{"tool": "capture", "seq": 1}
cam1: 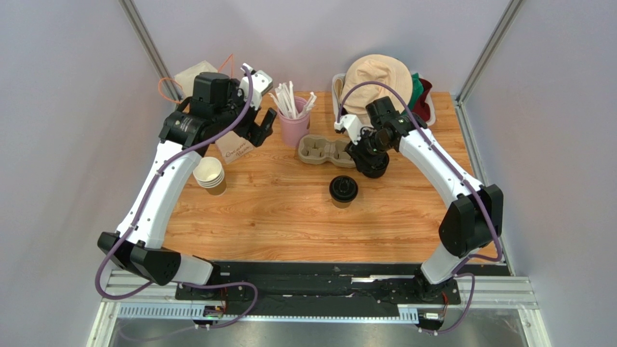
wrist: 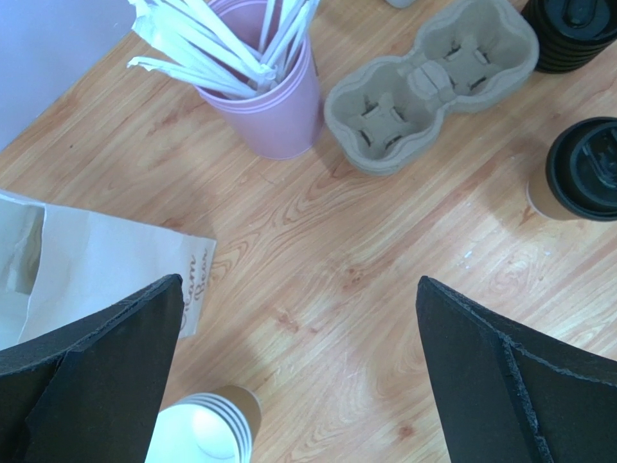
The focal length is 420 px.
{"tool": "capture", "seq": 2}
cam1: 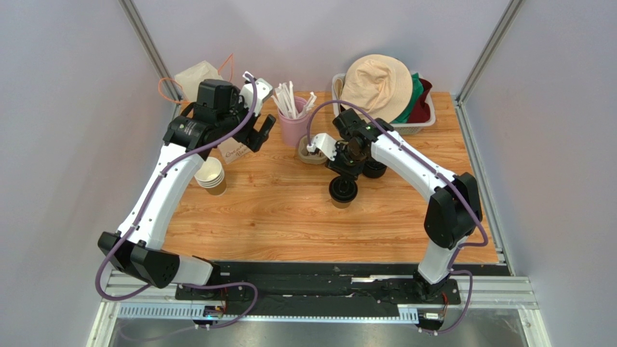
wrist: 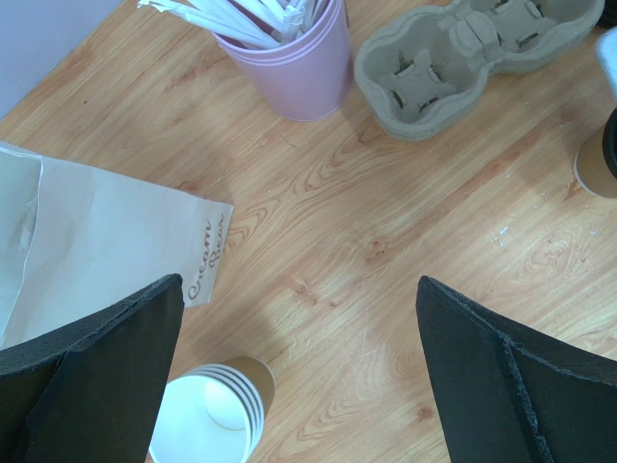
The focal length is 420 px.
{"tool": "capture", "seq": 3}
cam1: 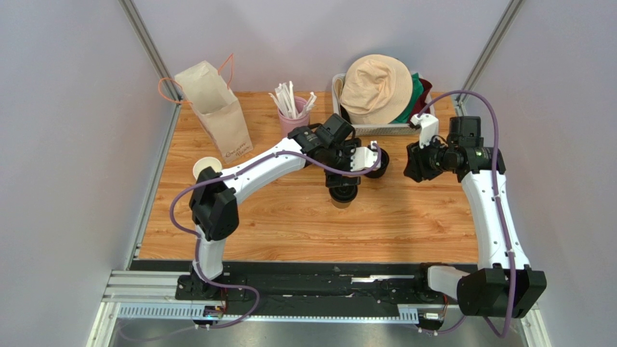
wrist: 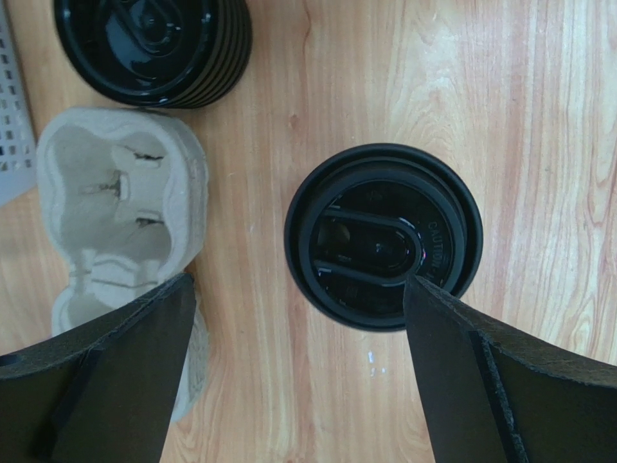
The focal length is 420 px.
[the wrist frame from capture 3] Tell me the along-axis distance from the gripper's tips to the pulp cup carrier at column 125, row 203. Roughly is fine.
Approximately 5 inches.
